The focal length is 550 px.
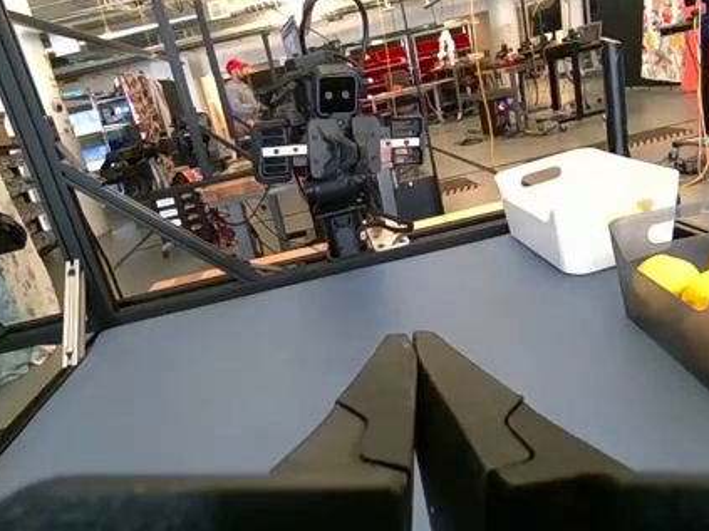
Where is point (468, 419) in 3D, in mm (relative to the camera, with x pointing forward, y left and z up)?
(70, -15, -20)

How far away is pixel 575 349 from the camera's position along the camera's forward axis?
0.457 m

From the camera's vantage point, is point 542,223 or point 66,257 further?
point 66,257

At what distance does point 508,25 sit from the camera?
4.879 m

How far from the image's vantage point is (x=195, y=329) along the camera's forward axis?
2.280ft

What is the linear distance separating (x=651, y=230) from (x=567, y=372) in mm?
169

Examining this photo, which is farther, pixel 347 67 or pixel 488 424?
pixel 347 67

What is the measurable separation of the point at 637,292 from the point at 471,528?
1.499ft

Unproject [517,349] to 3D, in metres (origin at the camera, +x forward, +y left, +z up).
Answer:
(0.476, -0.142, -0.074)

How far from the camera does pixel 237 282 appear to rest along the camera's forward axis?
0.788m

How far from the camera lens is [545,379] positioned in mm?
424

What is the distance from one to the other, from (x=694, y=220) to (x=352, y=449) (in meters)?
0.545

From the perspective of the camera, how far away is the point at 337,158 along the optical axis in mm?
558

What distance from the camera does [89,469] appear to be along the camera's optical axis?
444 mm

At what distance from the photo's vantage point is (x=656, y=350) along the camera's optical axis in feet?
1.412

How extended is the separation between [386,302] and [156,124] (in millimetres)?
3640

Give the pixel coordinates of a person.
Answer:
(245, 86)
